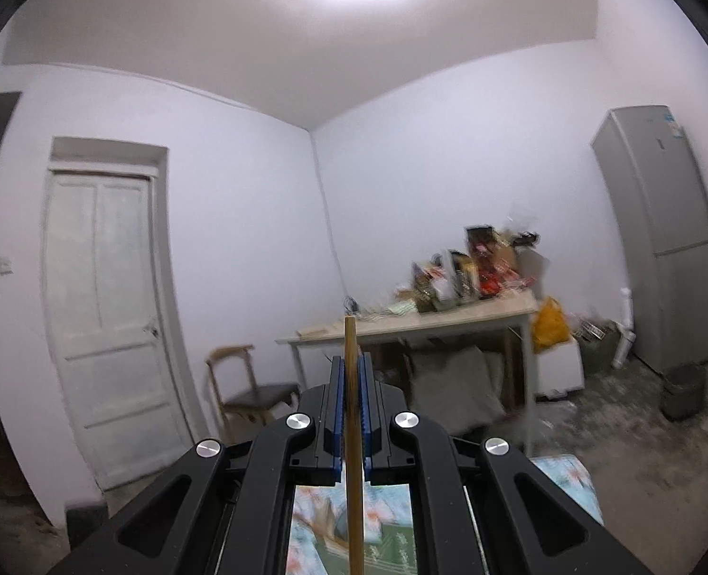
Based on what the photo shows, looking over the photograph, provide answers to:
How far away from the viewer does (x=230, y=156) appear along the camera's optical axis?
200.0 cm

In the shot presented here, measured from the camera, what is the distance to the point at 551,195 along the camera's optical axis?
1776mm

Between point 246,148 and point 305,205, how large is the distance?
0.792 metres

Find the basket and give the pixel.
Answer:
(391, 558)

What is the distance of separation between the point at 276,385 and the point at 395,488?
138.3cm

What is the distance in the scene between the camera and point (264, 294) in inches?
80.95

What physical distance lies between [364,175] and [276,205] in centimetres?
89.7

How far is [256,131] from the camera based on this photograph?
2.276m

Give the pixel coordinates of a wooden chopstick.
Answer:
[352, 455]

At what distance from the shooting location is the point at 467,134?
209.1cm

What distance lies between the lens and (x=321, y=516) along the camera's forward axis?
394 mm

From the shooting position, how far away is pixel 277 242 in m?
2.280

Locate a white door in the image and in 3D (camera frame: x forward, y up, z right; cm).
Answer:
[105,312], at (126.8, -14.2, -147.9)

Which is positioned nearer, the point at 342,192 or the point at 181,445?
the point at 181,445

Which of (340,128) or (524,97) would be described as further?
(340,128)

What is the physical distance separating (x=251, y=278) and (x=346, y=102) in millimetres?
1996

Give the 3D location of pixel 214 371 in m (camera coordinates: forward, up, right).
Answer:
(1.578, -0.508, -0.847)

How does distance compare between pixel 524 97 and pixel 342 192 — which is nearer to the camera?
pixel 524 97

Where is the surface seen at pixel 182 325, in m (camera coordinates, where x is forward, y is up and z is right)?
(1.481, -0.215, -0.996)

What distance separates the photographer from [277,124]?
2.525 metres
